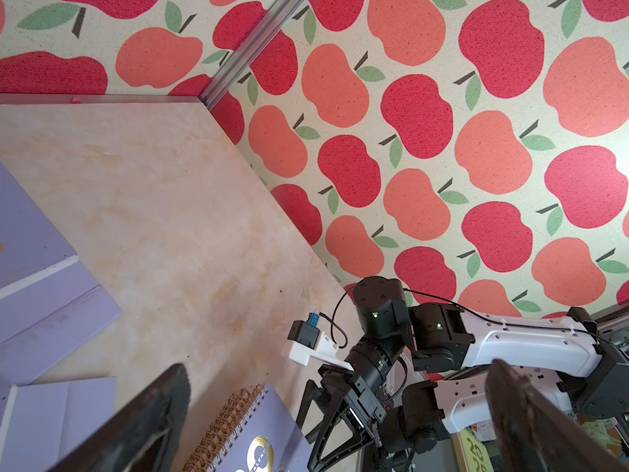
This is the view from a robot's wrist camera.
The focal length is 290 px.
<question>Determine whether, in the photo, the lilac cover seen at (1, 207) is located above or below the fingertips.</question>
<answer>Above</answer>
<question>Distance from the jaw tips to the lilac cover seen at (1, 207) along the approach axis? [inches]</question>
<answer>Approximately 7.8 in</answer>
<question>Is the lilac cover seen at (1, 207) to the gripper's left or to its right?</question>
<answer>Left</answer>
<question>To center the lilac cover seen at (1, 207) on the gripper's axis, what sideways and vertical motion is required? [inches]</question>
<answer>Left by 13.0 in; down by 1.7 in</answer>
